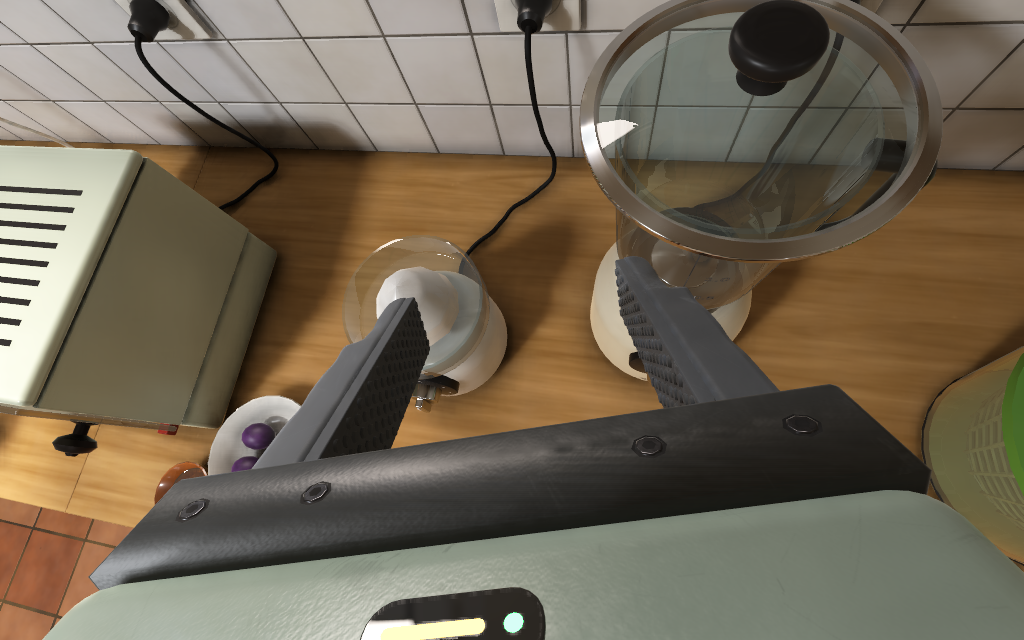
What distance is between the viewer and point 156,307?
0.531 meters

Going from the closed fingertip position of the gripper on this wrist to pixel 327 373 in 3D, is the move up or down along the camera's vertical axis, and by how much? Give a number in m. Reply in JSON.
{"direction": "down", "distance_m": 0.021}

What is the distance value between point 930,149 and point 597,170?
158mm

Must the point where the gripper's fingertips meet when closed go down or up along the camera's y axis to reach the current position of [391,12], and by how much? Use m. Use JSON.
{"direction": "up", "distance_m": 0.322}

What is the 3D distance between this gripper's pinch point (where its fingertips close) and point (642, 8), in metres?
0.418

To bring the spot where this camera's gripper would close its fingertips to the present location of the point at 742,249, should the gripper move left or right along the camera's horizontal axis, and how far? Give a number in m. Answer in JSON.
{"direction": "right", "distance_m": 0.109}

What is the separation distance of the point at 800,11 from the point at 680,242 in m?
0.111

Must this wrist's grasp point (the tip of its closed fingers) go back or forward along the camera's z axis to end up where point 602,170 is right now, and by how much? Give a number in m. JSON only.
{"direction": "forward", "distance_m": 0.067}

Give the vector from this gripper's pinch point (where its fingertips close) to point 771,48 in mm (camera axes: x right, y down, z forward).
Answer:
(111, -113, 20)

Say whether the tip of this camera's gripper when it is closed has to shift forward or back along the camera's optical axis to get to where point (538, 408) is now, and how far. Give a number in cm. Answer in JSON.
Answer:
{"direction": "forward", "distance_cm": 39.9}

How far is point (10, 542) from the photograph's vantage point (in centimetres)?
158.2

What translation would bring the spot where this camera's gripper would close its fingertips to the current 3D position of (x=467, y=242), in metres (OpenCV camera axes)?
(-0.066, -0.105, 0.488)

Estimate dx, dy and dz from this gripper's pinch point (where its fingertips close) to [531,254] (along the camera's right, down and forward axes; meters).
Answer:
(0.024, -0.085, 0.466)

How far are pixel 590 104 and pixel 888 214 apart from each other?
158mm

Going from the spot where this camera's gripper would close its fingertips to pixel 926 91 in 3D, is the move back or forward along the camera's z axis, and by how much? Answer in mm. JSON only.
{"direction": "forward", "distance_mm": 50}

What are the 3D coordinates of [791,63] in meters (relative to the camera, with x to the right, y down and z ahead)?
(0.121, -0.111, 0.203)

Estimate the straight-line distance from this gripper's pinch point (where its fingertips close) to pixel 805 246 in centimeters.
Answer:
14.4

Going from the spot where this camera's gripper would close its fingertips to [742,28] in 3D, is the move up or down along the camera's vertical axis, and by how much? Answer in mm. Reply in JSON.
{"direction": "up", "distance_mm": 126}

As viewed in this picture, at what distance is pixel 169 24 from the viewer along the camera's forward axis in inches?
21.71

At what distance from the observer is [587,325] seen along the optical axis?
607 millimetres
